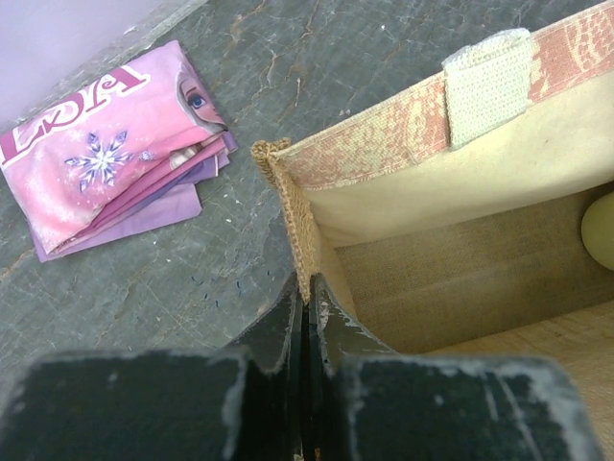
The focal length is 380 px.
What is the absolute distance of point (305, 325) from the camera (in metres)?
0.096

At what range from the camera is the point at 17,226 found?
1.299ft

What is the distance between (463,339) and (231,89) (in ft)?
1.144

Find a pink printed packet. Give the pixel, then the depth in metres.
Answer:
(110, 154), 0.361 metres

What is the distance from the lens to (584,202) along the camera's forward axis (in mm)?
363

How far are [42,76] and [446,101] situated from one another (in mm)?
412

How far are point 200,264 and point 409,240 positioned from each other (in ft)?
0.684

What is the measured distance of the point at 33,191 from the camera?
0.360 metres

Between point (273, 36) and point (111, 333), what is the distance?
14.09 inches

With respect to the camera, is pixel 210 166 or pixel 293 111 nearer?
pixel 210 166

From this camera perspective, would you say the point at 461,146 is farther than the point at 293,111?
No

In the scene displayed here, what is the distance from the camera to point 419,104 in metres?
0.147

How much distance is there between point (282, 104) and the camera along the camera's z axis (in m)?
0.401

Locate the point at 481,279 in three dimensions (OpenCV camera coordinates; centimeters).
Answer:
(16.1, 4.7, 35.6)

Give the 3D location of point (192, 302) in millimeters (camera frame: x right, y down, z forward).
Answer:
(-119, 71, 369)

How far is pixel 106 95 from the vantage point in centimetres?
37.6

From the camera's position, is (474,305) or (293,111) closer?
(474,305)

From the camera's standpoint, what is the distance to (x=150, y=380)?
3.2 centimetres
